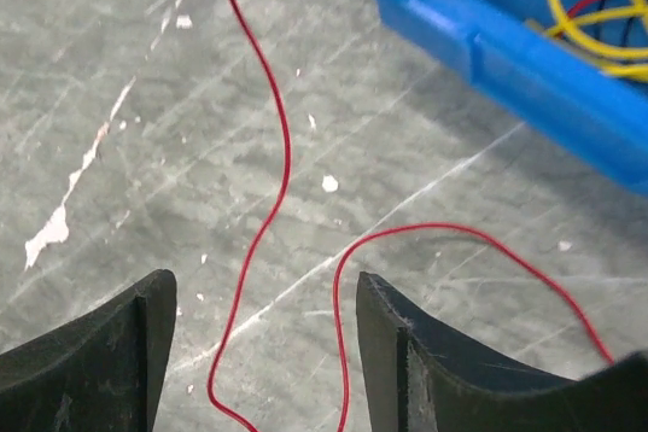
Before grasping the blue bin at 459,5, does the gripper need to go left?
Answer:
No
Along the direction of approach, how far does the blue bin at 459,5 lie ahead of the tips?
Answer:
8.1 centimeters
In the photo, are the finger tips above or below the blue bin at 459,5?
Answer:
Below
